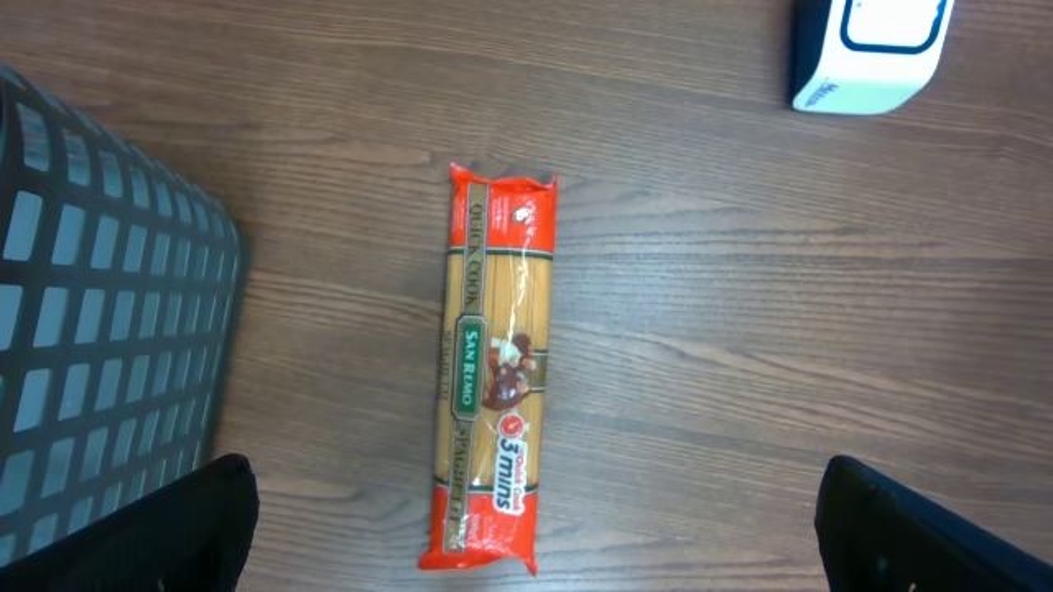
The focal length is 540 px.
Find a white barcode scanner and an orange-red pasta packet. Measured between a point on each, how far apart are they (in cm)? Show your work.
White barcode scanner: at (867, 41), depth ≈ 39.0 cm
Orange-red pasta packet: at (502, 227), depth ≈ 41.8 cm
Offset across the image ≈ 30.2 cm
Depth offset = 41.8 - 39.0 = 2.8 cm
Total distance = sqrt(offset across the image^2 + depth offset^2) = sqrt(30.2^2 + 2.8^2) = 30.3 cm
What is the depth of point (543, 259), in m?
0.423
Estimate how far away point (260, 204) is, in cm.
44.7
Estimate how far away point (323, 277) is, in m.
0.445
